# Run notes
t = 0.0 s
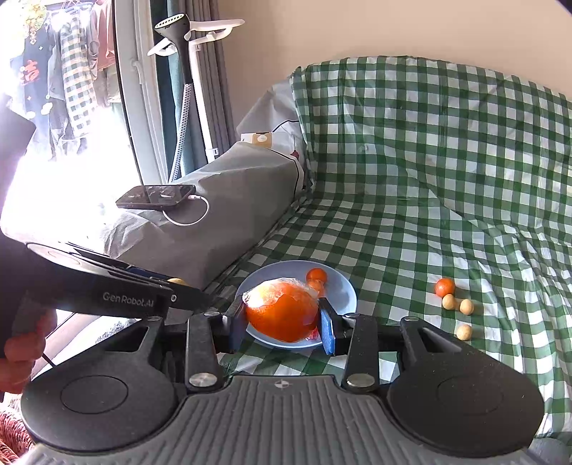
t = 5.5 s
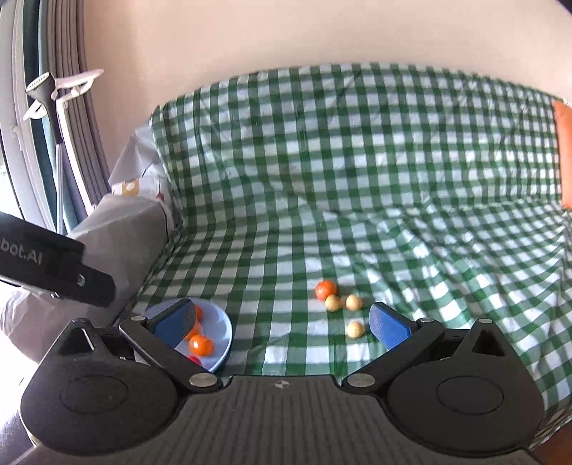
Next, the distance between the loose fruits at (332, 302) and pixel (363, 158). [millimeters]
433 mm.
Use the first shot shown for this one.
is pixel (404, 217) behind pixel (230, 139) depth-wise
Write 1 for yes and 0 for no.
0
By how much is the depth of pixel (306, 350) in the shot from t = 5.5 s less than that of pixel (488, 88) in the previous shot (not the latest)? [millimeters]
96 mm.
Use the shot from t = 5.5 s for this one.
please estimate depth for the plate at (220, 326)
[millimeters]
414 mm.
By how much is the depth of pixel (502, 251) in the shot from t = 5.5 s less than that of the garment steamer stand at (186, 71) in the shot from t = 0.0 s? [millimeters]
241 mm.
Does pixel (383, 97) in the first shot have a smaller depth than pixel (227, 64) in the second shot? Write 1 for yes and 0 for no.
1
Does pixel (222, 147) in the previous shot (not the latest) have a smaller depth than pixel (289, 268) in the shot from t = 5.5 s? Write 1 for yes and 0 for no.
0
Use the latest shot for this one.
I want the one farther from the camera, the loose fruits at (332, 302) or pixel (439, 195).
Pixel (439, 195).
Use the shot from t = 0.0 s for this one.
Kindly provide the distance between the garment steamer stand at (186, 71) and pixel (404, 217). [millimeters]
798 mm.
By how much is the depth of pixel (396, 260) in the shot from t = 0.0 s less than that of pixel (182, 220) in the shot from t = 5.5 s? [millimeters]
197 mm.
